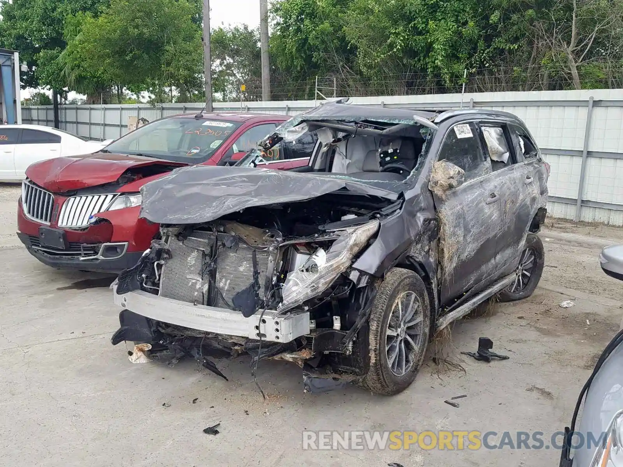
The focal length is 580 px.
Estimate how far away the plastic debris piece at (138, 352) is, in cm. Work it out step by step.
Endpoints: (128, 359), (150, 360)
True size ≈ 16.2 cm
Size in the image = sqrt((150 - 128)^2 + (360 - 359)^2) = 22 px
Depth = focal length * true size / size in the image = 580 * 16.2 / 22 = 427.1 cm
